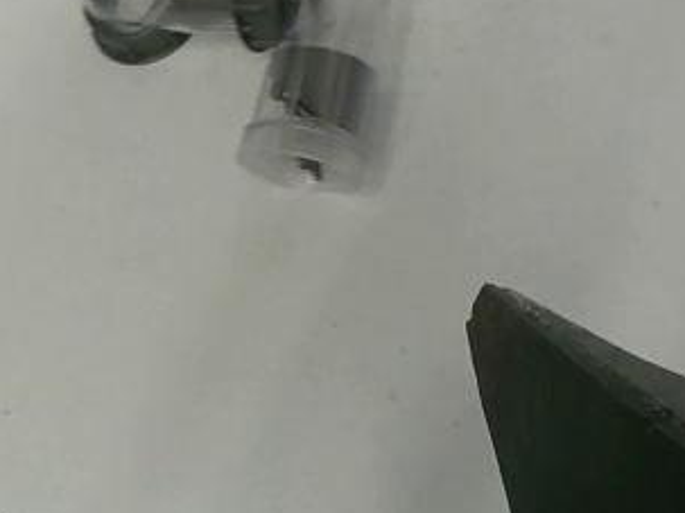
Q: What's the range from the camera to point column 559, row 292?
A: 0.391 m
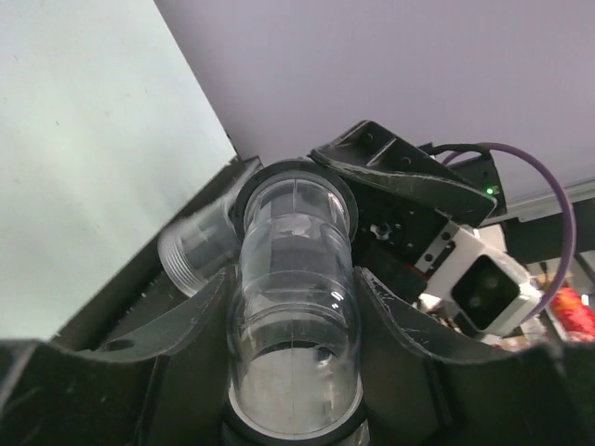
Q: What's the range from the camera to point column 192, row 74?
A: 0.690 m
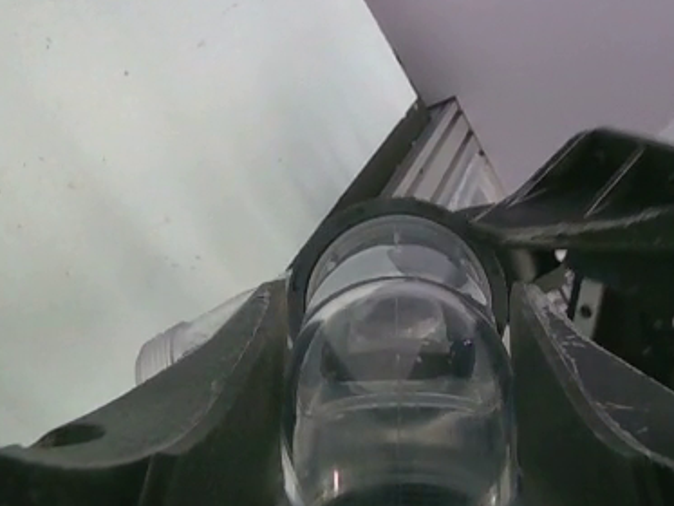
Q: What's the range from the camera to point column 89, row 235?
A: 0.398 m
